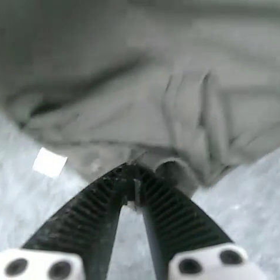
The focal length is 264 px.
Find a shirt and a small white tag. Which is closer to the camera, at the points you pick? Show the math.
Shirt: at (161, 111), depth ≈ 15.6 cm
Small white tag: at (49, 163), depth ≈ 17.8 cm
Compare the depths: 15.6 < 17.8
Closer to the camera: shirt
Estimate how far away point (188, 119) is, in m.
0.156
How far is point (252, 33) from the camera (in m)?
0.137
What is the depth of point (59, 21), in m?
0.138
